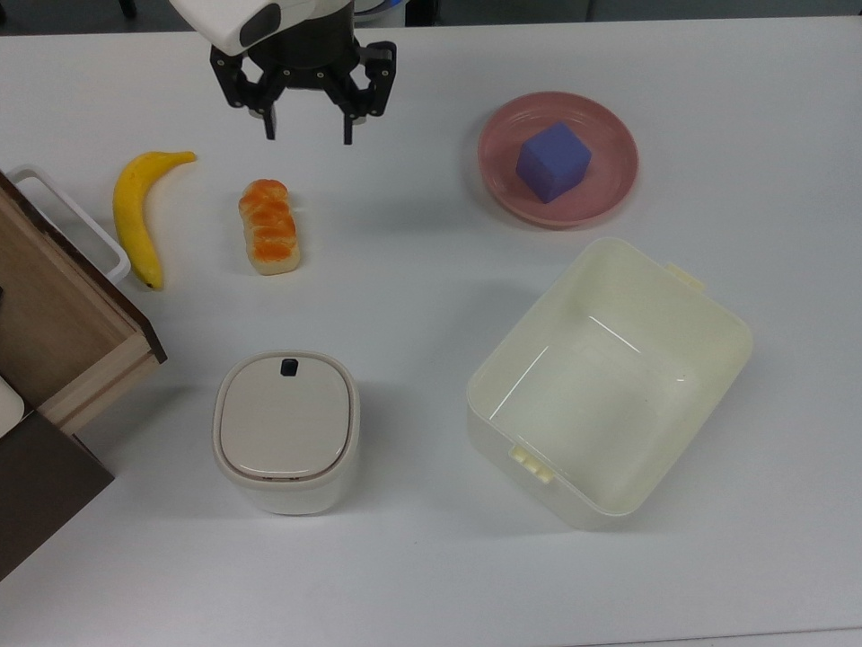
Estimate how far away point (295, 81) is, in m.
0.622
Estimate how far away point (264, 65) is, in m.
0.606
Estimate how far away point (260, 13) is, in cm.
49.0
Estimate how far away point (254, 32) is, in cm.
49.9
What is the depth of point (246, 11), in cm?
48.2
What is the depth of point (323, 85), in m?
0.615
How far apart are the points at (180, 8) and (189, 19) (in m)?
0.010
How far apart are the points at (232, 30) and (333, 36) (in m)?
0.092
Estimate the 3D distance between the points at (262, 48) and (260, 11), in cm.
8.0
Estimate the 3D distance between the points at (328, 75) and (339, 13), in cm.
6.9
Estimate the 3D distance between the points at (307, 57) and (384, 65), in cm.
6.8
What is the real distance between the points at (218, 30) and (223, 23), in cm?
0.5
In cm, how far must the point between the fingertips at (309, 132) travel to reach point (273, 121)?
3.2
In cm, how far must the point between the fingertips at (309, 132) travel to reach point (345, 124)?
4.4
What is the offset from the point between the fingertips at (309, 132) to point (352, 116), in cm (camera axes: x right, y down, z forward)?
4.1, -0.4, -4.1
